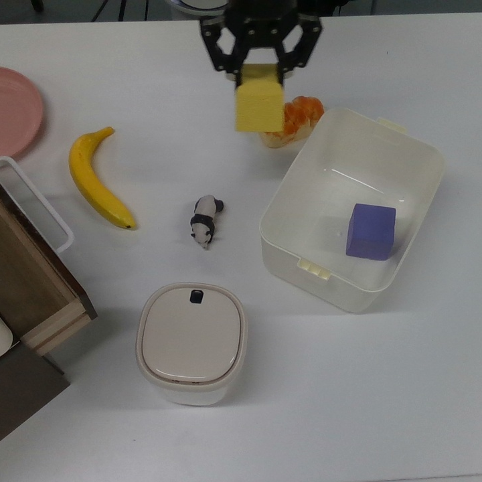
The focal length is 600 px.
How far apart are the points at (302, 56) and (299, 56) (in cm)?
0.3
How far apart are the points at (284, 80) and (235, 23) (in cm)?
10.5
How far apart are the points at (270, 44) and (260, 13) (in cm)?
6.5
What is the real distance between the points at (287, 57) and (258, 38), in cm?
5.2
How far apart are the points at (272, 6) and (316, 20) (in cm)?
7.9
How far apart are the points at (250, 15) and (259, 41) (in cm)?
5.5
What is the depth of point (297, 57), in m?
0.704
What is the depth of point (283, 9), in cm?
62.7
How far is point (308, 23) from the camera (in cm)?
67.6
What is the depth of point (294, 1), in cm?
63.6
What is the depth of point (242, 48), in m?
0.679
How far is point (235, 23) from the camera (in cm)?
65.9
